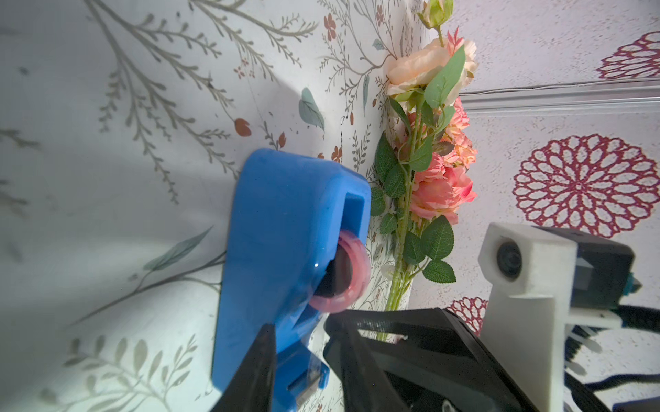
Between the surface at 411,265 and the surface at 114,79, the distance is 12.0 inches.
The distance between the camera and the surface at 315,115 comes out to 5.8 inches.
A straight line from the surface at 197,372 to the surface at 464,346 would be 6.0 inches long.
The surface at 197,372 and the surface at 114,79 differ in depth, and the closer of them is the surface at 114,79.
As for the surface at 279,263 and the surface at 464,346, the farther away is the surface at 464,346.
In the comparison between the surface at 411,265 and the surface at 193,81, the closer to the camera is the surface at 193,81.
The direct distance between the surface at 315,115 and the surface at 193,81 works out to 3.1 inches.
